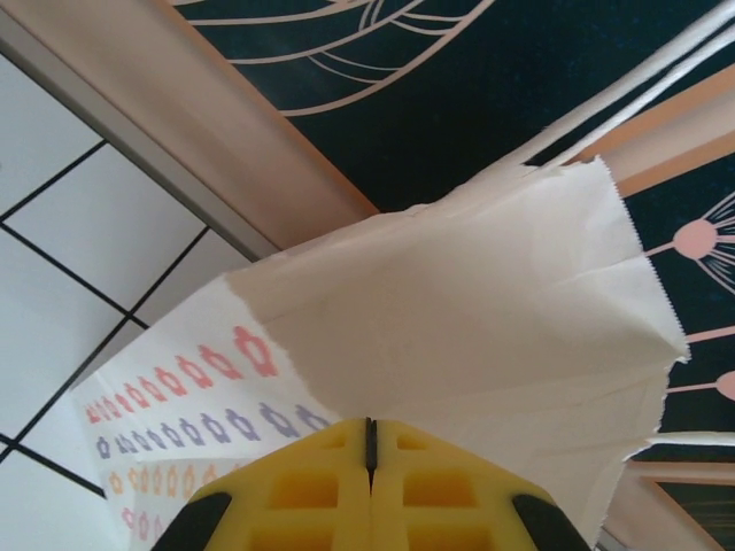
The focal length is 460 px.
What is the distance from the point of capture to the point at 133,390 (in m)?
0.18

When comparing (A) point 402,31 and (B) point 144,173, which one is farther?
(B) point 144,173

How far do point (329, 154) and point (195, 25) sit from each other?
4.64 inches

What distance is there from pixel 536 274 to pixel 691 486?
0.41 m

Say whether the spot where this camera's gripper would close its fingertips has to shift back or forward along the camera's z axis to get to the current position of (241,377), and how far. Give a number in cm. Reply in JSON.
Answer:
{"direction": "forward", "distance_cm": 2.9}

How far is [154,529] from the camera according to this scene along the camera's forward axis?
0.22m

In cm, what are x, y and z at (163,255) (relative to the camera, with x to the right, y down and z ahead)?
(-15.7, -1.8, 35.3)

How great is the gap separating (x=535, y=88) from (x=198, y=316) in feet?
0.70

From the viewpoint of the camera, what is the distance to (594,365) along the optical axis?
0.685 ft

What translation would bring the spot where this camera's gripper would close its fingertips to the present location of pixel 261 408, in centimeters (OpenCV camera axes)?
(-3.0, 0.2, 3.2)

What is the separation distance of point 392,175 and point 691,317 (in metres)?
0.23

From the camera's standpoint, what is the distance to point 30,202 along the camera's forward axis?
0.31 m

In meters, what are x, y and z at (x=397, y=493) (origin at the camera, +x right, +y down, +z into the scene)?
(0.005, 0.031, 0.065)

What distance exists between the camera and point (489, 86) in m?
0.25

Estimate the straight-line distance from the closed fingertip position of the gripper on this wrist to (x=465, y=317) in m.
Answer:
0.12

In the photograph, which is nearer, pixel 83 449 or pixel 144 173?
pixel 83 449

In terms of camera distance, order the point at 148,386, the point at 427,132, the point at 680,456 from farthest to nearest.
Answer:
1. the point at 680,456
2. the point at 427,132
3. the point at 148,386

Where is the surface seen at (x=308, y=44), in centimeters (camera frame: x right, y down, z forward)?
(-3.4, -14.1, 27.3)

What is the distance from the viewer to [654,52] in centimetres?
20.8

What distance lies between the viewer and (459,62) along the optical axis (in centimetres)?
24.6

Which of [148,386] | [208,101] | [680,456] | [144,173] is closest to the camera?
[148,386]

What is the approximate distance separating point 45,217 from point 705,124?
0.40 metres

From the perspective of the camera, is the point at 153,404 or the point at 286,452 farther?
the point at 153,404

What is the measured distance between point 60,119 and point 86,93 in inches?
1.32

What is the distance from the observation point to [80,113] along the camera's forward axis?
347mm

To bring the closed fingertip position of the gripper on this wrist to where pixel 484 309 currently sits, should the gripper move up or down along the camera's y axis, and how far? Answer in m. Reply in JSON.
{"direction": "up", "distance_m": 0.020}

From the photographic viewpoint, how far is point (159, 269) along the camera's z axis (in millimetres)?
347
